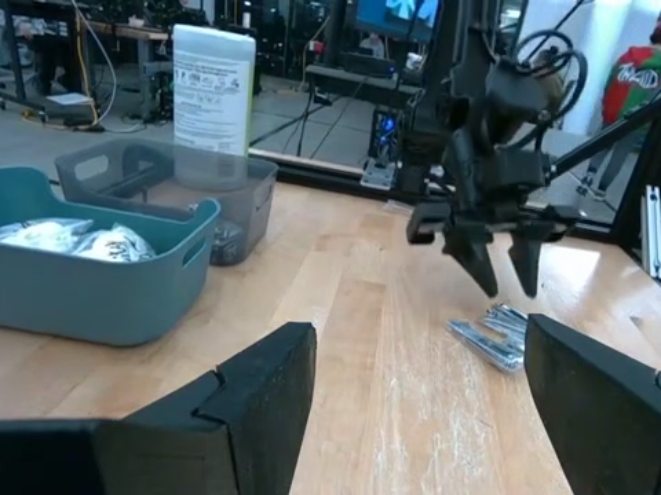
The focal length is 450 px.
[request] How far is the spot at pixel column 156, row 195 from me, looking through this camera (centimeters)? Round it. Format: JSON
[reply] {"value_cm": 56}
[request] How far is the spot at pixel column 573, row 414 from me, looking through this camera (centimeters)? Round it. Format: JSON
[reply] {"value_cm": 8}
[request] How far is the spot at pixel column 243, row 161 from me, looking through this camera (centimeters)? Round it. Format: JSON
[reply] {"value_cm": 53}
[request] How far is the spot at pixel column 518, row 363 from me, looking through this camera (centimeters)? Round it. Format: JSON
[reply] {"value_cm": 36}
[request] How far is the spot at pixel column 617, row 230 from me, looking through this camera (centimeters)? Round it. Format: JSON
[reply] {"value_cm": 68}
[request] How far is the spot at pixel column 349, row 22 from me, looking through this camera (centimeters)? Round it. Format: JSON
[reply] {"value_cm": 124}
